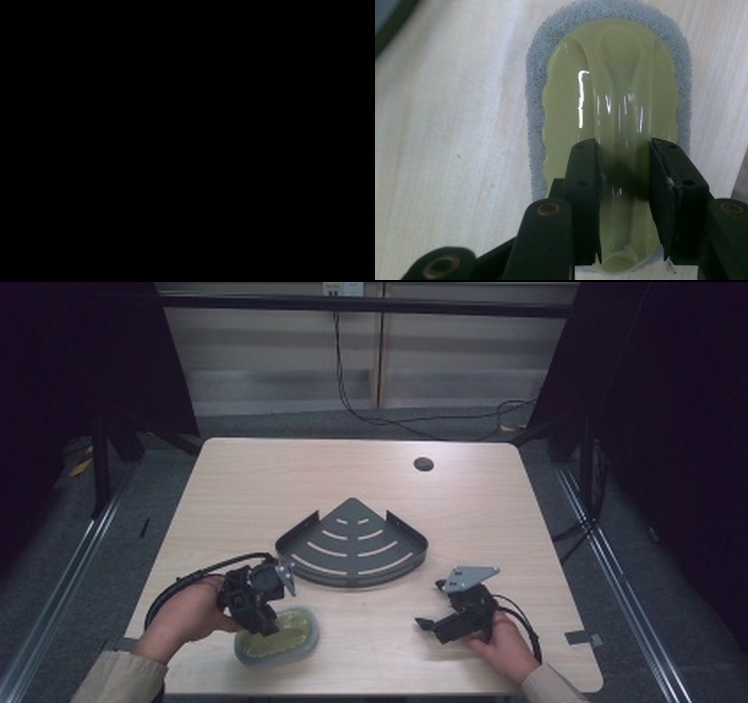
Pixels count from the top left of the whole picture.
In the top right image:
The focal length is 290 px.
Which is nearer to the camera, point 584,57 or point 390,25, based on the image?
point 584,57

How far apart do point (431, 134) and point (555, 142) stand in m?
0.084

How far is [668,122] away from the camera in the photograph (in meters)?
0.115

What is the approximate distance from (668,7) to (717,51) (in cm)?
3.8

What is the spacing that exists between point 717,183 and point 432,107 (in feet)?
0.560

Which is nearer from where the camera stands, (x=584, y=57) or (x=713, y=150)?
(x=584, y=57)

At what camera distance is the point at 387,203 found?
174mm

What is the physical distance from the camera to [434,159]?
170 mm

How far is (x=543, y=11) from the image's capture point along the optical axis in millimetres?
157

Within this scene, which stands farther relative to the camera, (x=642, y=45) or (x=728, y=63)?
(x=728, y=63)

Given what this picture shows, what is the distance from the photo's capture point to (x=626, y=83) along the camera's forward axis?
99 mm

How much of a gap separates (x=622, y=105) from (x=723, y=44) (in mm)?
100

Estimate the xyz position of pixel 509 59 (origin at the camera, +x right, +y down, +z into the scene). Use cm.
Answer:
(-2.7, -4.3, 16.1)

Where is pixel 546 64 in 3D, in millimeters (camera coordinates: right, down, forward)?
(-6, -32, 124)

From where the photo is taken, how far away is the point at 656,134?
0.370 feet

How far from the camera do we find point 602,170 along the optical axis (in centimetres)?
10.0

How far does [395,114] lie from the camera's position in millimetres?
167
